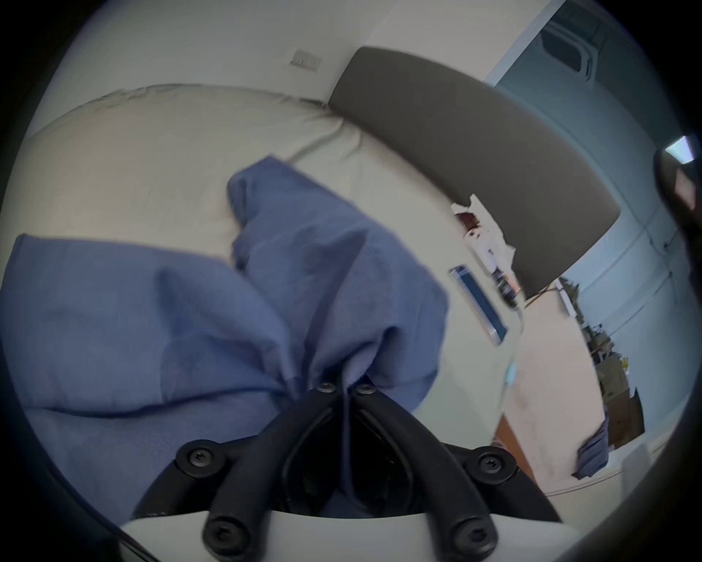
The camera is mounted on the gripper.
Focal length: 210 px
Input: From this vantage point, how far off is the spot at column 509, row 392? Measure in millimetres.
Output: It's roughly 219 millimeters from the lens.
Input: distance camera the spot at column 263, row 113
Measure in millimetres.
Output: I'd estimate 432 millimeters.
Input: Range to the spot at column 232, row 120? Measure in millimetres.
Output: It's 326 millimeters away.
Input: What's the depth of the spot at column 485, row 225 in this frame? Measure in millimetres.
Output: Close to 579 millimeters.
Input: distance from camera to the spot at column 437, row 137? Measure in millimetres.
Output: 632 millimeters.
